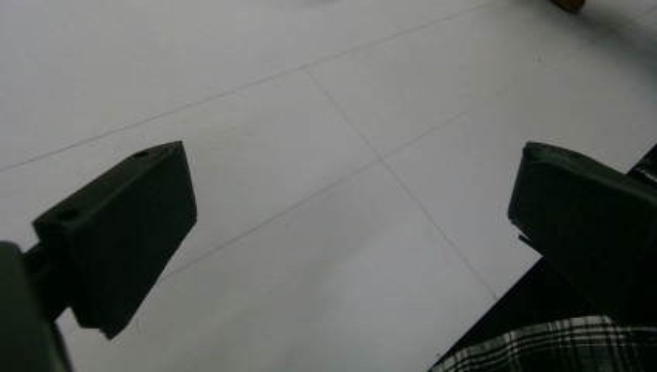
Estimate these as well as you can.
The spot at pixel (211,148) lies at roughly 20.1 cm from the camera.
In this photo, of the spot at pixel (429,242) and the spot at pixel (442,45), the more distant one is the spot at pixel (442,45).
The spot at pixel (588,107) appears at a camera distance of 29.6 cm.
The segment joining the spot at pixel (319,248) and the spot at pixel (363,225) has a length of 3.0 cm.
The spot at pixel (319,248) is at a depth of 18.4 cm.
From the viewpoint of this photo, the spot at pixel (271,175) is 20.0 cm away.
